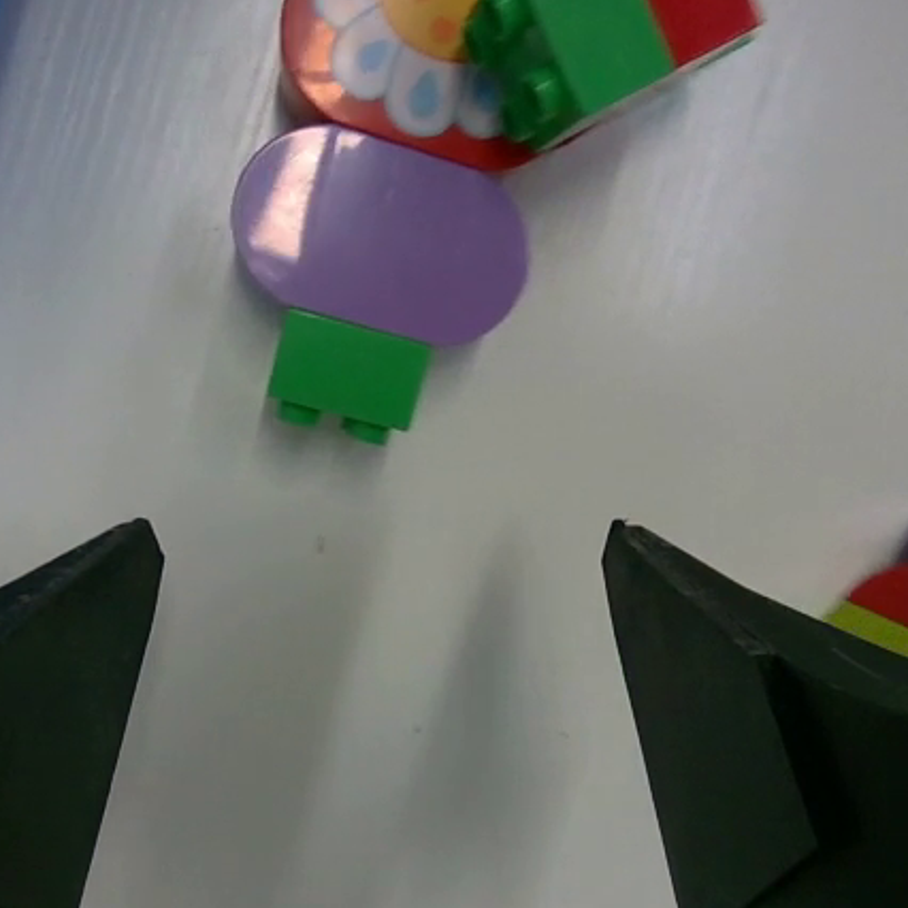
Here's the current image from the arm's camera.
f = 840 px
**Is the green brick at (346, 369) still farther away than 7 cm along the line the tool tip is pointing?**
no

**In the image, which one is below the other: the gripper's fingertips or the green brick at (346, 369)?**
the gripper's fingertips

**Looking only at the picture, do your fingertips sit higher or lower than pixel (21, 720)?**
higher

